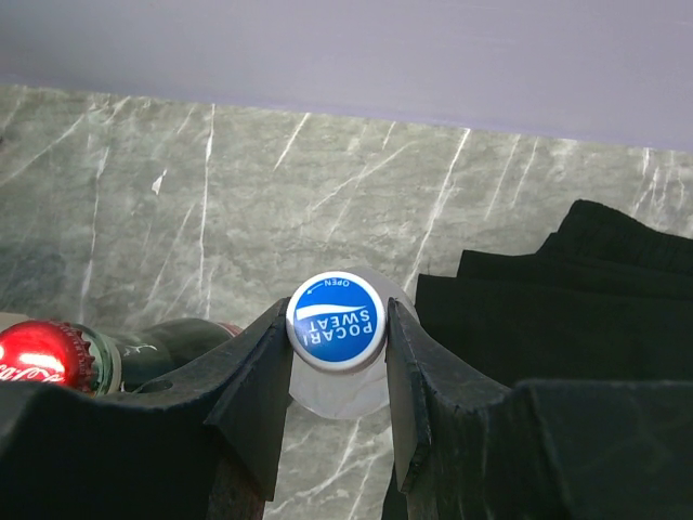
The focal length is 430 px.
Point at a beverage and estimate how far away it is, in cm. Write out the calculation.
Position in the image: (338, 309)
Opposite edges: (287, 323), (384, 354)
Span in pixels = sqrt((384 - 287)^2 + (354 - 323)^2) = 102 px
Physical span ≈ 2.9 cm
Distance from the camera = focal length * physical span / span in pixels = 430 * 2.9 / 102 = 12.2 cm
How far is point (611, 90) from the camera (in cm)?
32.8
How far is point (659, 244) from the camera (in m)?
0.32
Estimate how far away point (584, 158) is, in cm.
38.1
